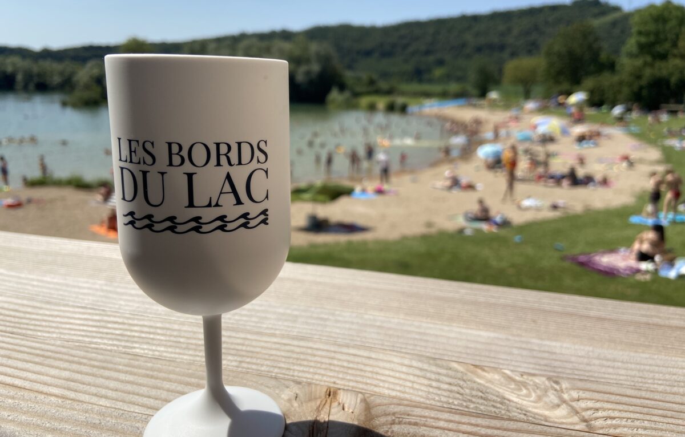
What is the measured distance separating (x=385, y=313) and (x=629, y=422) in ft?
2.14

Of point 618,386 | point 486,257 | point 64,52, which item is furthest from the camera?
point 64,52

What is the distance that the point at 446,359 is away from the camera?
3.94ft

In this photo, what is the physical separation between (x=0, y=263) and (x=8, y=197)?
1939 centimetres

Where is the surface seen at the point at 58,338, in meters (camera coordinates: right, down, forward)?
(-0.69, 0.29, 1.23)

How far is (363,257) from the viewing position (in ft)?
32.2

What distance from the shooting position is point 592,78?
49.6 meters

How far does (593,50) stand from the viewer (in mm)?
59469

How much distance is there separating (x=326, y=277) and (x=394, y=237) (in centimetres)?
1030

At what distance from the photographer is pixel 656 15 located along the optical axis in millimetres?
43688

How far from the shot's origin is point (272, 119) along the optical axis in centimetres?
88

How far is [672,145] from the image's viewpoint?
22.1 meters

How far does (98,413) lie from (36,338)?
381 mm

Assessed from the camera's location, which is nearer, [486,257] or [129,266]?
[129,266]

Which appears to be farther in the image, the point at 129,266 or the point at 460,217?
the point at 460,217

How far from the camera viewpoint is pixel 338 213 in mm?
14641

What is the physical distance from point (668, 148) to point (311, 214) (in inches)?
684

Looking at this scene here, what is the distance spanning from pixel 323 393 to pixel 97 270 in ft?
3.28

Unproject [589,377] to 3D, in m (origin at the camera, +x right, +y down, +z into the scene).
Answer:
(0.55, 0.35, 1.13)

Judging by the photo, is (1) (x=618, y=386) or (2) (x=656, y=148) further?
(2) (x=656, y=148)

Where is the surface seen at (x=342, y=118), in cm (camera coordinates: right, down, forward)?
(-3, -1166, 5903)

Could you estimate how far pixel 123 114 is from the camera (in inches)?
33.6

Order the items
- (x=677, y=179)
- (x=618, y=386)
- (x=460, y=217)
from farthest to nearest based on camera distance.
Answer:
(x=460, y=217)
(x=677, y=179)
(x=618, y=386)
